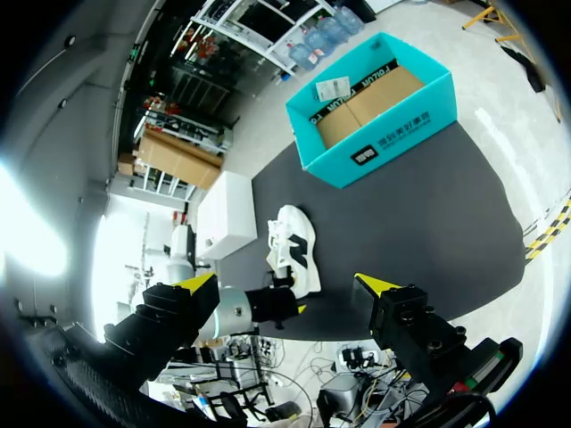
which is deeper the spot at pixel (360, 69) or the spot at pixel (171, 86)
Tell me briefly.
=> The spot at pixel (171, 86) is further away.
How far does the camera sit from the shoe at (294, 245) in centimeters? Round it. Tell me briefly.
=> Approximately 50 cm.
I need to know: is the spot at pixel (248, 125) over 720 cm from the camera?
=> No.
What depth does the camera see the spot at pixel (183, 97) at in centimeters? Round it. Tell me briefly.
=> That's 372 cm.
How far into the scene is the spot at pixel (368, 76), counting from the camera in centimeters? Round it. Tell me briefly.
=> Maybe 45 cm.
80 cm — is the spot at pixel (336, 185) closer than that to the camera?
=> Yes.
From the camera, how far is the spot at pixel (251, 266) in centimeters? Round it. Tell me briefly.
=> Depth: 76 cm.
